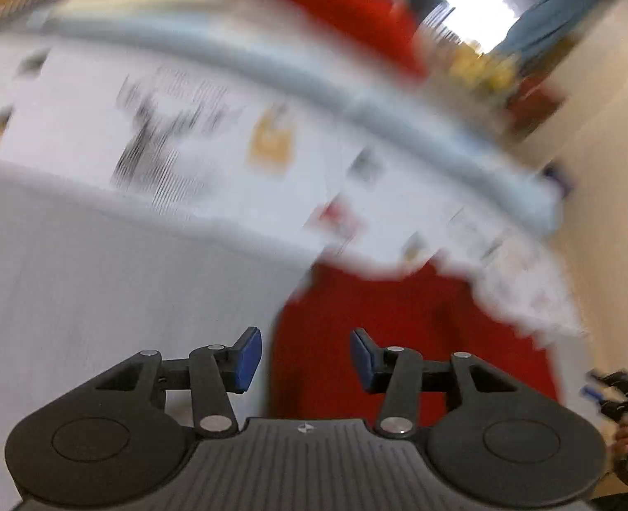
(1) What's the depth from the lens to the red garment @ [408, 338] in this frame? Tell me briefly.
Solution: Estimated at 0.311 metres.
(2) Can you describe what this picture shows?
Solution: Your black gripper with blue-tipped fingers is in front of a crumpled red cloth on a pale grey surface, with a white printed cloth and other blurry items behind it.
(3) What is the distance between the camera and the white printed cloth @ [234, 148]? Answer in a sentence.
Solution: The white printed cloth @ [234, 148] sits about 0.389 metres away.
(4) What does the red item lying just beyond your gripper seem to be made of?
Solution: Soft fabric
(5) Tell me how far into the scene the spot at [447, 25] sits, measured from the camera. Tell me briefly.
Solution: Approximately 1.566 metres.
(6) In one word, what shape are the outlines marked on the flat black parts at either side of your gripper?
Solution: Round
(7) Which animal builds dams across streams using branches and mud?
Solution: The beaver
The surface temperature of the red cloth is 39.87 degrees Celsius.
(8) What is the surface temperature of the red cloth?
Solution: The surface temperature of the red cloth is 39.87 degrees Celsius.
